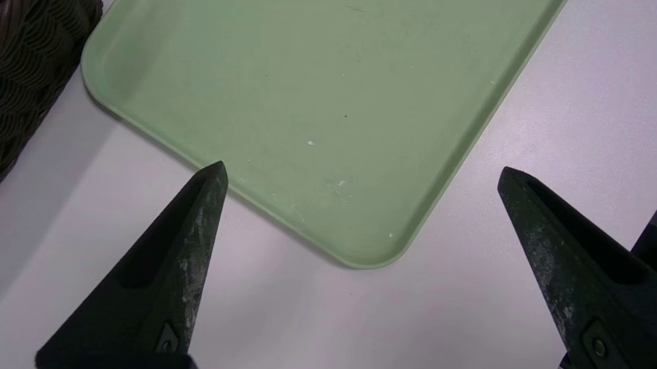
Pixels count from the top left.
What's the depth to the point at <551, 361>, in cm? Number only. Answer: 25.7
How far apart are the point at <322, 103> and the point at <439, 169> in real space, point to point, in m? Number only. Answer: 0.098
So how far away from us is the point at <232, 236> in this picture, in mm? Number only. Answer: 267
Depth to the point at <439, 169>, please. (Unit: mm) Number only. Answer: 263
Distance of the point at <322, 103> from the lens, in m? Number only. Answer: 0.267
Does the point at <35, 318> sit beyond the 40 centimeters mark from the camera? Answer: No.
